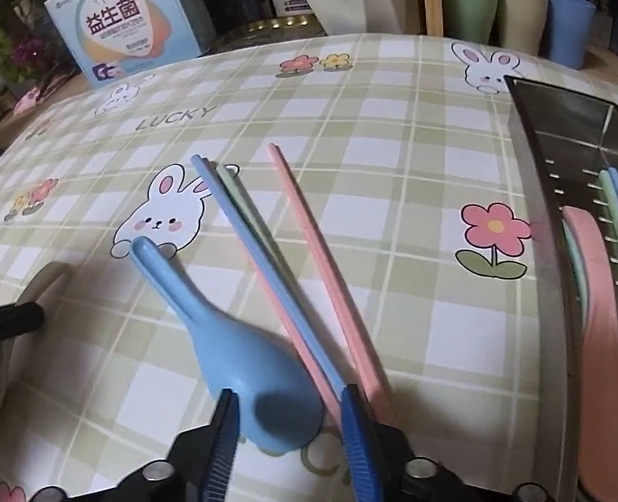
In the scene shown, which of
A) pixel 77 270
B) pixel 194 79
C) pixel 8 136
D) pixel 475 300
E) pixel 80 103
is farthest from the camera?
pixel 8 136

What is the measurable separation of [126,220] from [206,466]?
0.710 feet

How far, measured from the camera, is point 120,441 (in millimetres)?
141

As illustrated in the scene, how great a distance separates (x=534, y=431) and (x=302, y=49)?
41.7 cm

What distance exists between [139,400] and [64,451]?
55 mm

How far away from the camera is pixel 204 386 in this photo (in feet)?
0.505

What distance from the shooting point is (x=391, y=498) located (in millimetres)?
65

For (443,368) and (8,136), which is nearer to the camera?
(443,368)

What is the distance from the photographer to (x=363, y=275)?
178mm

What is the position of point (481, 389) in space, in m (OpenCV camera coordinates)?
(0.071, 0.054, 0.132)

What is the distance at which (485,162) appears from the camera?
21.9 cm

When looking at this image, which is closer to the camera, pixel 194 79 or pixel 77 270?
pixel 77 270

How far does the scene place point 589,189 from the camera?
19.4 cm

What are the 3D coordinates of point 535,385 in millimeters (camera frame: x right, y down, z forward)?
(97, 52, 128)

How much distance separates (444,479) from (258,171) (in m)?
0.217

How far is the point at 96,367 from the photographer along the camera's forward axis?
17.0 cm

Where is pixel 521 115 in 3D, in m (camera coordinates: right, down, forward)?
(0.124, -0.084, 0.184)

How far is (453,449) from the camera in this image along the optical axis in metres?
0.119

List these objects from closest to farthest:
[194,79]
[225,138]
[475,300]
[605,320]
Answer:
1. [605,320]
2. [475,300]
3. [225,138]
4. [194,79]

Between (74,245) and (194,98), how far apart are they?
0.202m

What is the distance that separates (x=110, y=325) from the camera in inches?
7.33

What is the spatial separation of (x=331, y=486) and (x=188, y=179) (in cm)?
22.2
